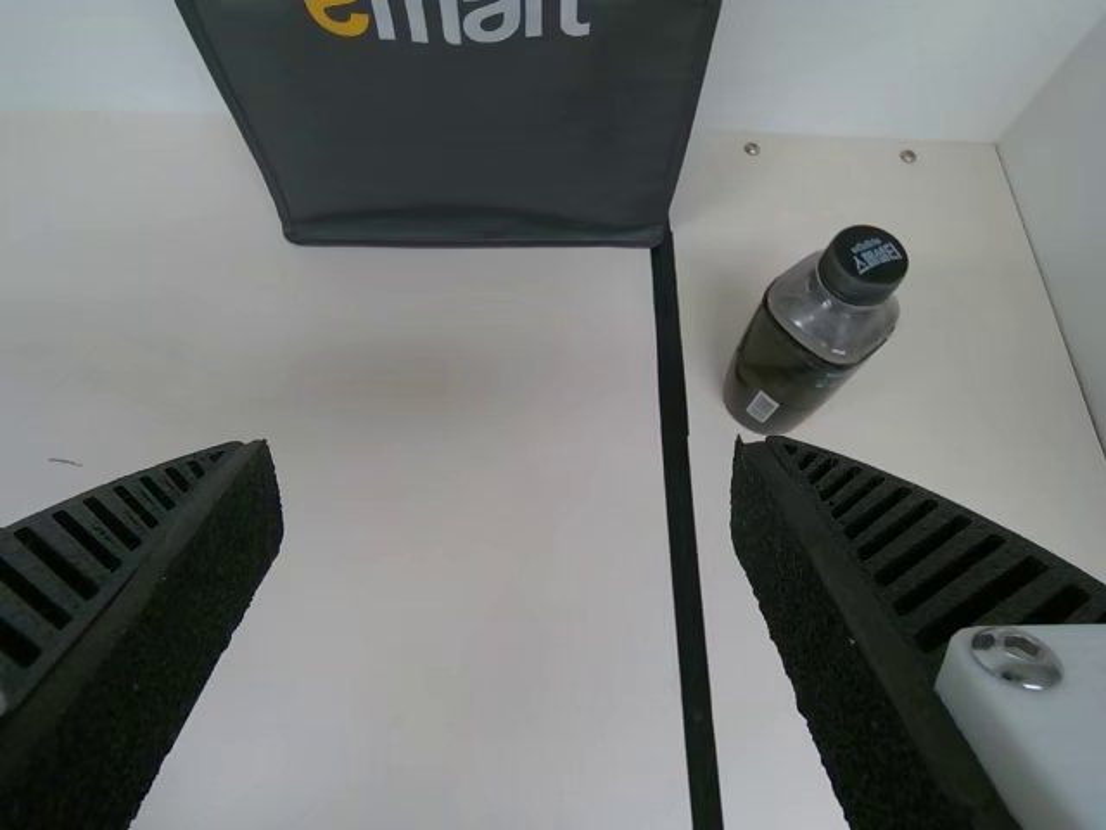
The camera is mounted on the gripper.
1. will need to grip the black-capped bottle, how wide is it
Roughly 6.6 cm
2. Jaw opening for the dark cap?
Roughly 3.8 cm
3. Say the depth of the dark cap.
Roughly 33.4 cm
